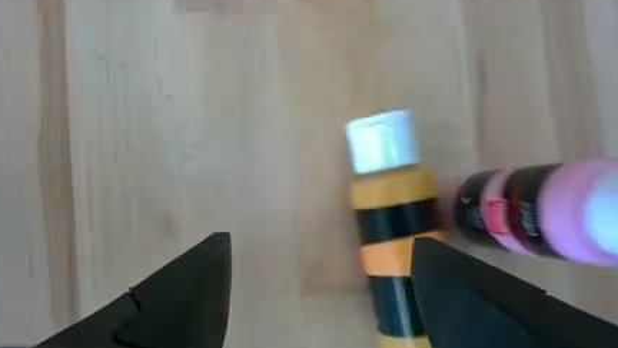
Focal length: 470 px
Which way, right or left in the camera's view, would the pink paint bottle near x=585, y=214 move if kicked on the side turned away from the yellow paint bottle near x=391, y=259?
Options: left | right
left
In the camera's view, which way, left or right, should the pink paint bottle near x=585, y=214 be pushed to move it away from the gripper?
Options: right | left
right
